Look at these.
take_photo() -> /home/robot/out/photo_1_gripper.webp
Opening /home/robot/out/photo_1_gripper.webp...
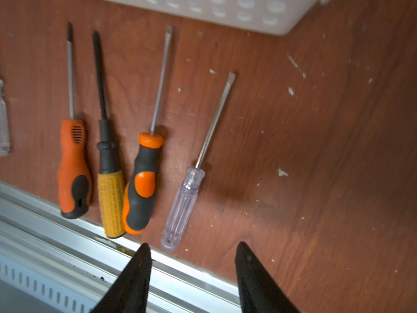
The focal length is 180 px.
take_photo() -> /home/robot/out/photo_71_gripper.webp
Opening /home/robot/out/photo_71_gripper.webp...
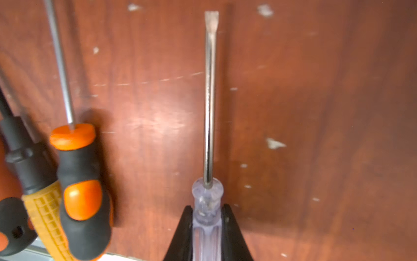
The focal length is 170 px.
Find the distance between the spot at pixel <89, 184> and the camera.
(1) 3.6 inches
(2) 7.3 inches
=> 1
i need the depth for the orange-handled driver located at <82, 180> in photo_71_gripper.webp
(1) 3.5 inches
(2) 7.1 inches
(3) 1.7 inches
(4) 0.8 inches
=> 1
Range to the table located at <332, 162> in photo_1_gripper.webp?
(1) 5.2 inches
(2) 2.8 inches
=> 1
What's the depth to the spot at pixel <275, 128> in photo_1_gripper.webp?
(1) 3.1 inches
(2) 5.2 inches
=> 2
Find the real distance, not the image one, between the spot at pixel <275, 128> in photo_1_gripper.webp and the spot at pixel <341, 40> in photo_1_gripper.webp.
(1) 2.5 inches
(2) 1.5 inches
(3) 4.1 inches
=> 1
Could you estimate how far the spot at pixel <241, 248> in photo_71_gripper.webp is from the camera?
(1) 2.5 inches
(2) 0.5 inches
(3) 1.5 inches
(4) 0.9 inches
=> 1
